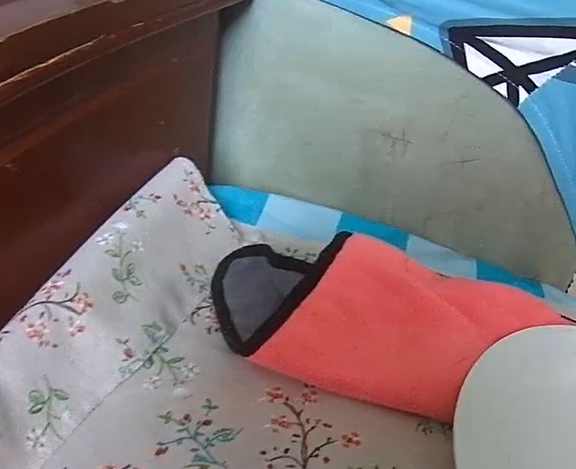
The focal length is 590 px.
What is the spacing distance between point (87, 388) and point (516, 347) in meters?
0.24

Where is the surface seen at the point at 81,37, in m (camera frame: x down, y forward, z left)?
(-0.094, 0.248, 0.092)

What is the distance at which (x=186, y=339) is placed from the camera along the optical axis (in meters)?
0.33

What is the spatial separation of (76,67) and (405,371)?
0.732 feet

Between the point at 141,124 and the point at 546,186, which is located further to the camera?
the point at 546,186

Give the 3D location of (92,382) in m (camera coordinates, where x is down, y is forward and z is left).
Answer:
(0.074, 0.283, 0.102)

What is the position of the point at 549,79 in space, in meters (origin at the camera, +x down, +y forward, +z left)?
(-0.113, 0.364, -0.176)

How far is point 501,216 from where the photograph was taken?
0.43 meters

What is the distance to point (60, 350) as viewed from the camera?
0.896 feet

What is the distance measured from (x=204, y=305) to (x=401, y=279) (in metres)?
0.12

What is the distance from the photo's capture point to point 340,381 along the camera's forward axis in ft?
0.96

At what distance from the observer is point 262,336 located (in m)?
0.29

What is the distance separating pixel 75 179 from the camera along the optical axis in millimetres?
305

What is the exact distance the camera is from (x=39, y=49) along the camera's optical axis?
22.5 cm

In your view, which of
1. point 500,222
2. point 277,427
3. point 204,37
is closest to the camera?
point 277,427

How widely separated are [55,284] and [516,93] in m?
0.32

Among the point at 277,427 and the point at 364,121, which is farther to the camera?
the point at 364,121

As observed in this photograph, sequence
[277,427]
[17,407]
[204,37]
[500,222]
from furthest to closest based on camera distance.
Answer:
[500,222] > [204,37] > [277,427] > [17,407]

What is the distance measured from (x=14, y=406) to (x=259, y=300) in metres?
0.16

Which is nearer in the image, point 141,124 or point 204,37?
point 141,124

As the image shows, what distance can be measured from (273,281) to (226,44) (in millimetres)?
210

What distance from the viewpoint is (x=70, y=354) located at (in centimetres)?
27.8

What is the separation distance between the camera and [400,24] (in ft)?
1.27
